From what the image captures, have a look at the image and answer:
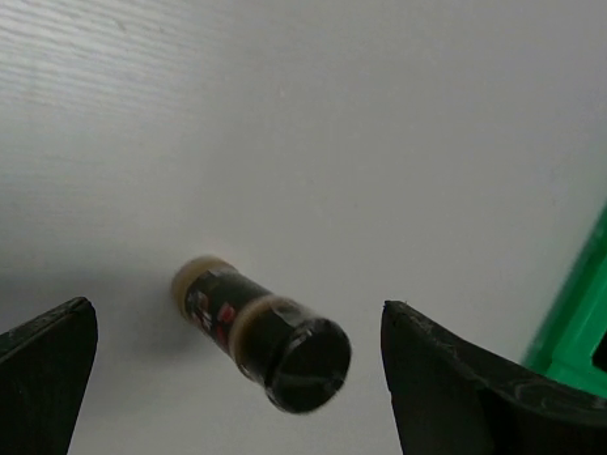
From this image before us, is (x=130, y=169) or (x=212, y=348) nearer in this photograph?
(x=130, y=169)

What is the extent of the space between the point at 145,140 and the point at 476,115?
9.56 inches

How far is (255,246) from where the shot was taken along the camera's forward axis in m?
0.30

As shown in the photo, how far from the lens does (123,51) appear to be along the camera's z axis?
0.23m

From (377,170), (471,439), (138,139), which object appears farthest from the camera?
(377,170)

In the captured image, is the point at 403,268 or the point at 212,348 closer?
the point at 212,348

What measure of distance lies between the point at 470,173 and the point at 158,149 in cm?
23.8

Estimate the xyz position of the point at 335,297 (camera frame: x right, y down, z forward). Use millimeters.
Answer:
(21, 47, 343)

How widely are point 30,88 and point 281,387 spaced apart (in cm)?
16.6

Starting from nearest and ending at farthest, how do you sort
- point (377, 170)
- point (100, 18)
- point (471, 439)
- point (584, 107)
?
1. point (471, 439)
2. point (100, 18)
3. point (377, 170)
4. point (584, 107)

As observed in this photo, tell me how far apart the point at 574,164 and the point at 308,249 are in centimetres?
28.2

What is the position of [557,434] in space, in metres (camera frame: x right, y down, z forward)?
(0.030, 0.025, 0.063)

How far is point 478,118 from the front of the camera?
38.3 cm

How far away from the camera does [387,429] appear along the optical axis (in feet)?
1.32

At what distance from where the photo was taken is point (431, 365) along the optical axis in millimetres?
107

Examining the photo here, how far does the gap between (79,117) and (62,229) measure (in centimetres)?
5.3

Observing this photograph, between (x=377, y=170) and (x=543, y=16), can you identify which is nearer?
(x=377, y=170)

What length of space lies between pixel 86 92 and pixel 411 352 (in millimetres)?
188

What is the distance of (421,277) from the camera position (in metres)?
0.39

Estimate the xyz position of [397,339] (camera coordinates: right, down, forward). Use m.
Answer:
(0.024, 0.029, 0.132)

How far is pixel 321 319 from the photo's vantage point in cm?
20.4

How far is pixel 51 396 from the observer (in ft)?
0.37

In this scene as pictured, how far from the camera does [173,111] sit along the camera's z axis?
254 mm
